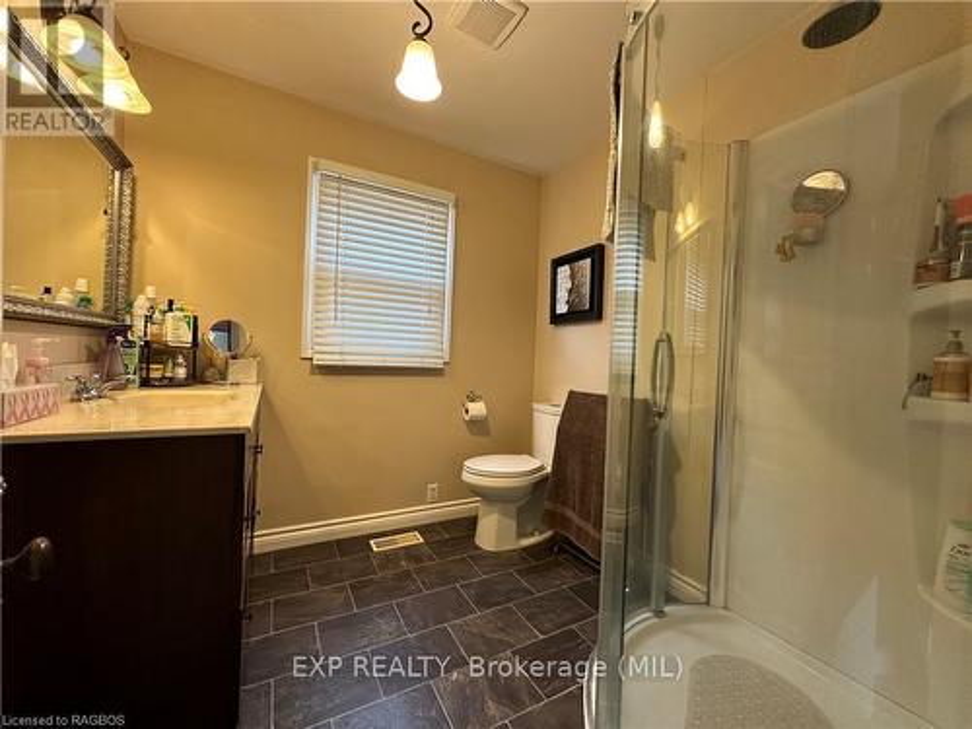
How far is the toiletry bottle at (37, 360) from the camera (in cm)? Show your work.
Edges: (37, 337), (37, 384)
Actual size ≈ 12.7 cm
Size in pixels = 384 - 337 = 47 px
Focal length ≈ 390 px
Distance from the camera = focal length * actual size / size in pixels = 390 * 12.7 / 47 = 105.4 cm
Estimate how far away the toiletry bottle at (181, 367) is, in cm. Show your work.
Edges: (180, 352), (180, 384)
Actual size ≈ 13.5 cm
Size in pixels = 384 - 352 = 32 px
Distance from the camera = focal length * actual size / size in pixels = 390 * 13.5 / 32 = 164.5 cm
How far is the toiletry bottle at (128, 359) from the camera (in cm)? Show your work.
Edges: (129, 333), (129, 386)
Actual size ≈ 20.5 cm
Size in pixels = 386 - 333 = 53 px
Distance from the camera = focal length * actual size / size in pixels = 390 * 20.5 / 53 = 150.8 cm
